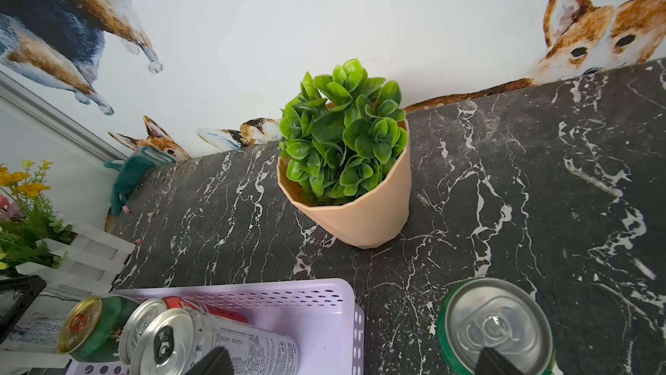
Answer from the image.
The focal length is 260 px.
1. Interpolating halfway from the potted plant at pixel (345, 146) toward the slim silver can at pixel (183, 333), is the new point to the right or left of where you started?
left
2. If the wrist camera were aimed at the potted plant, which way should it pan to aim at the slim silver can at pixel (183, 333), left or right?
left
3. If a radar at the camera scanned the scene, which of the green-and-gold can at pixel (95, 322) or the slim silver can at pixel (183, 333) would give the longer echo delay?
the green-and-gold can
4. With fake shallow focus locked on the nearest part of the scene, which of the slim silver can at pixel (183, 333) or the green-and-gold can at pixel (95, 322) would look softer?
the green-and-gold can
